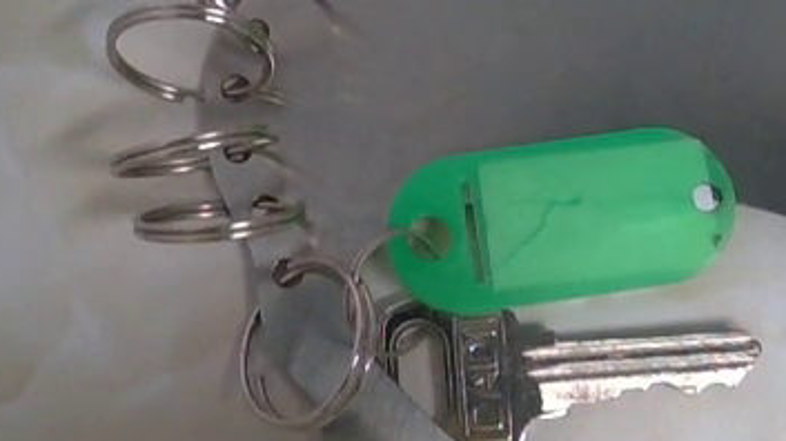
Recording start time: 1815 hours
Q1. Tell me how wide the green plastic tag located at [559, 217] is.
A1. 0.022 meters

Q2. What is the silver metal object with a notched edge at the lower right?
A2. It is a key.

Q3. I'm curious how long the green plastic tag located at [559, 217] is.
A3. 0.049 meters

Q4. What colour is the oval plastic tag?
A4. Green

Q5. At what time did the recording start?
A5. The recording started at 1815 hours.

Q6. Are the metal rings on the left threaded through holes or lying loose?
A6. They are threaded through holes in a grey plate.

